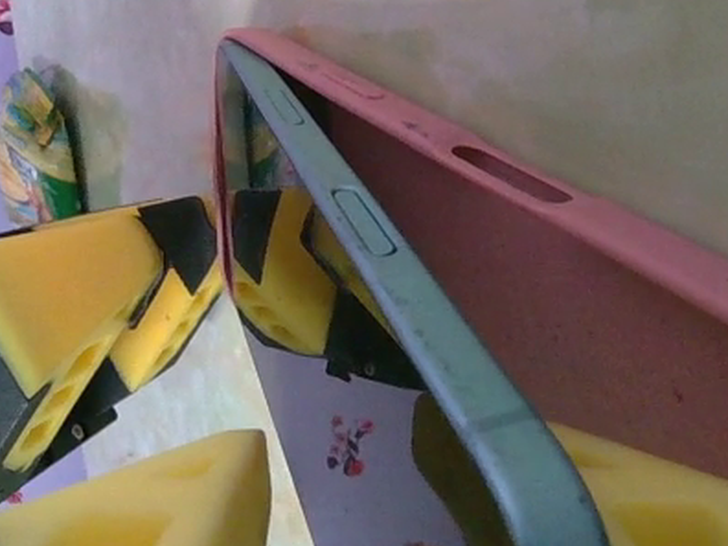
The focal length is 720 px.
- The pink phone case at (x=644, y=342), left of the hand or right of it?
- That's right.
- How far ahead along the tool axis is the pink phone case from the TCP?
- 6 mm in the pointing direction.
